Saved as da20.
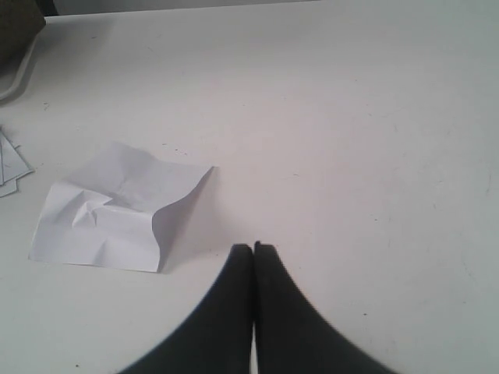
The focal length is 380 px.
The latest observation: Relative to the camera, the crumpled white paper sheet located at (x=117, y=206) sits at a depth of 288 millimetres.
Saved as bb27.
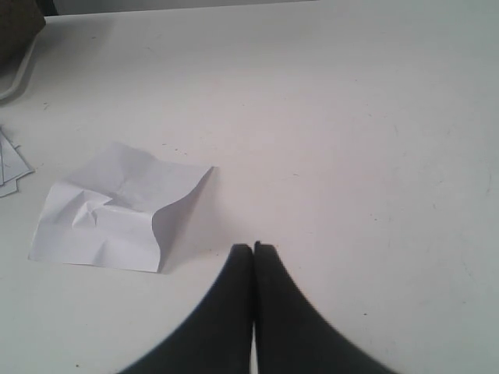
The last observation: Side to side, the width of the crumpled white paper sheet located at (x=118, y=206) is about 109 millimetres.
